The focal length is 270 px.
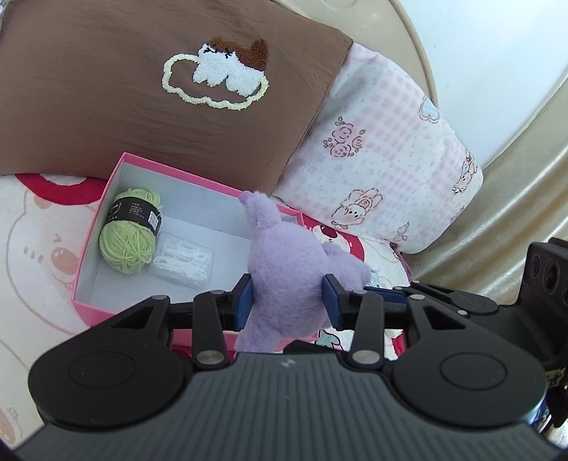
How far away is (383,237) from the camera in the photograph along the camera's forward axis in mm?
712

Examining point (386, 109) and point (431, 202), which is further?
point (431, 202)

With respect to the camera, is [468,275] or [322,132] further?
[468,275]

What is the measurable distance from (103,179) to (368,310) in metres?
0.44

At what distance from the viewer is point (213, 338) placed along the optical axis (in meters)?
0.07

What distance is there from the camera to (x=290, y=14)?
32.8 cm

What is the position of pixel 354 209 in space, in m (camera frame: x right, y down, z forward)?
(0.160, -0.021, 0.607)

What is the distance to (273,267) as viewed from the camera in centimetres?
13.6

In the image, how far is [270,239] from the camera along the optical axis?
0.15m

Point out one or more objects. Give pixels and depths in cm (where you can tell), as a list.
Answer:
- fluffy lilac plush toy [284,270]: 13.5 cm
- black paper band [134,212]

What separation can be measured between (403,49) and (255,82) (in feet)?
1.11

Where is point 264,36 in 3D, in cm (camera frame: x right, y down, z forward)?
(-3.2, -26.5, 31.9)

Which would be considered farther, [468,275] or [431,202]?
[468,275]

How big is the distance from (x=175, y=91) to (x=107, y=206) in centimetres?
17.7

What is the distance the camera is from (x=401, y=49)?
430mm

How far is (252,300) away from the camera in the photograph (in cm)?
13.5

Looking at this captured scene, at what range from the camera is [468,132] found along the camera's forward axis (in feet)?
2.36

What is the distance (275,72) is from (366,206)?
0.38 metres
